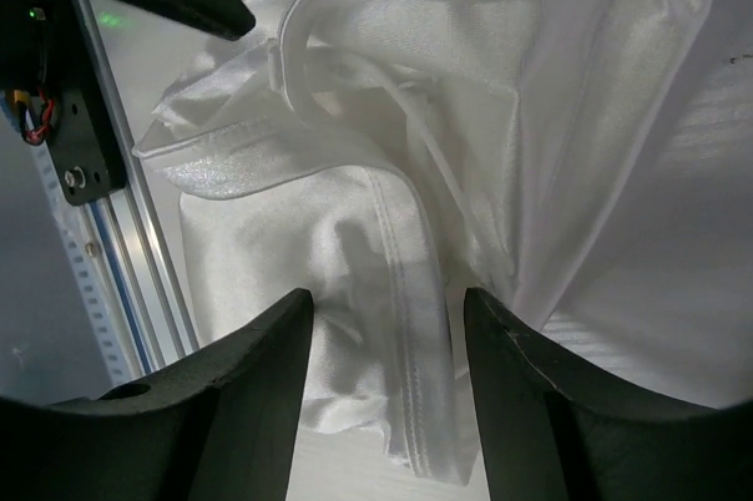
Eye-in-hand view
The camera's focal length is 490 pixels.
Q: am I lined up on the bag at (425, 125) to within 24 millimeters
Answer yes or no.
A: No.
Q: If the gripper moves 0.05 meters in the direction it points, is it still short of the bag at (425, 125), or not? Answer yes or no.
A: No.
